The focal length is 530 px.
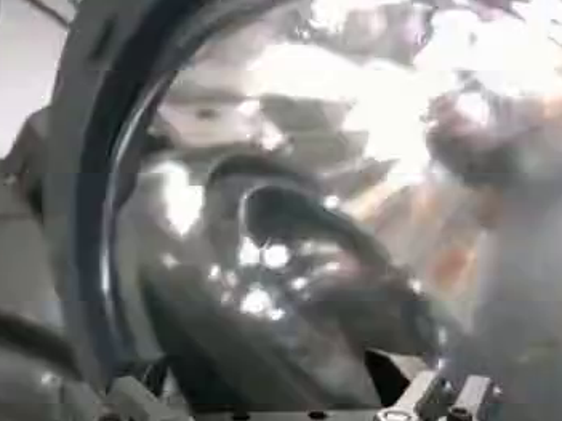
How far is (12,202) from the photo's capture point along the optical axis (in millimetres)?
576

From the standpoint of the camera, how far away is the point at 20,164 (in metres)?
0.741

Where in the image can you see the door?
[407, 183]

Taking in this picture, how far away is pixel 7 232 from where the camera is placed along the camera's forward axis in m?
0.534

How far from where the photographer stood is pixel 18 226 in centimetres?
55.4

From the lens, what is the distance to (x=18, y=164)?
0.742m
